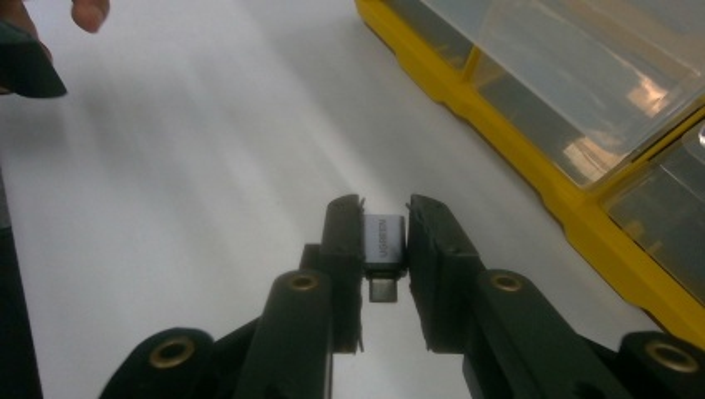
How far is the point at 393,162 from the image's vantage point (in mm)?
260

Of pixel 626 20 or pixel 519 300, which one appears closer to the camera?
pixel 519 300

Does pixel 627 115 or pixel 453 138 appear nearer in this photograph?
pixel 627 115

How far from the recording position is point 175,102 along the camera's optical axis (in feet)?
0.888

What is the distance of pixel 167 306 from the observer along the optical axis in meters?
0.197

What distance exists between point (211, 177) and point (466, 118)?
0.195 meters

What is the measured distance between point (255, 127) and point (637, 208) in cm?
24.9

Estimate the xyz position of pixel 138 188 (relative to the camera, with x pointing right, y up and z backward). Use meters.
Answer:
(-0.137, 0.007, -0.232)

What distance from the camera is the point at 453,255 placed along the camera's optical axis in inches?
2.85

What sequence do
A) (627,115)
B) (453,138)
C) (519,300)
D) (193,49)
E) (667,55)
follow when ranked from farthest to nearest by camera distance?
1. (193,49)
2. (453,138)
3. (627,115)
4. (667,55)
5. (519,300)

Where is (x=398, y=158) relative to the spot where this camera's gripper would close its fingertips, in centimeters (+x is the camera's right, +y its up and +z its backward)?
(2.5, 3.6, -14.9)

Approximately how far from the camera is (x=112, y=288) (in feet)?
0.655

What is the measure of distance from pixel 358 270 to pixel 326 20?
0.315 m

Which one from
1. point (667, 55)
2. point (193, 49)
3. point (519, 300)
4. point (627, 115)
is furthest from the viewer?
point (193, 49)

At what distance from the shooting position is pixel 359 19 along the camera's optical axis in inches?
13.30

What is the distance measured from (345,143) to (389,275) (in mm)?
182

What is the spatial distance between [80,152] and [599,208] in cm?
33.9

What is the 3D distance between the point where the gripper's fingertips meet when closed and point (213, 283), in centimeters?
13.5

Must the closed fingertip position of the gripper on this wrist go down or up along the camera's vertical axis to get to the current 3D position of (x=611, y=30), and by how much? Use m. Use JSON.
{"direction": "up", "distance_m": 0.085}

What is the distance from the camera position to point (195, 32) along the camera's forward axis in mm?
311

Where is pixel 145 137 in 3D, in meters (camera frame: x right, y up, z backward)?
(-0.145, 0.044, -0.253)

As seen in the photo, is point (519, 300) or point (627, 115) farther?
point (627, 115)

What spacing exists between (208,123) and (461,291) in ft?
0.785

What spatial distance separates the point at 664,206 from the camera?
0.195 metres

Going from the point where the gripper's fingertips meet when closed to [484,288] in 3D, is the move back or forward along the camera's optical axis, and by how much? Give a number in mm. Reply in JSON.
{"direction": "back", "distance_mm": 45}

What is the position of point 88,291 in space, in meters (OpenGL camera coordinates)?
(-0.145, -0.051, -0.198)

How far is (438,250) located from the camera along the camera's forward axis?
75mm
